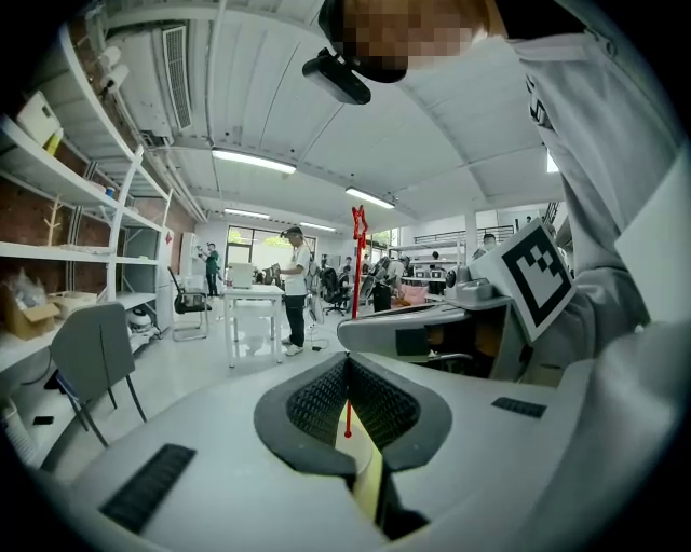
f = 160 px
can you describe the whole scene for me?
it's a wide fisheye view of a bright, white workshop or office space, with a gripper's dark textured fingers in the foreground. shelves line the left wall, and several people are standing or working around tables and chairs further back. someone in a grey top is very close to the camera on the right, near a black-and-white square marker.
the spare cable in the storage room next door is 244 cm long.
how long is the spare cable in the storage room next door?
244 cm
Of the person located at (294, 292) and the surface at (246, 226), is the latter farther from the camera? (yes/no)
yes
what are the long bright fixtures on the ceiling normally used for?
they're used to light up the room.
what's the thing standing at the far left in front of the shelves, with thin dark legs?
it's a grey chair with its back facing the camera.
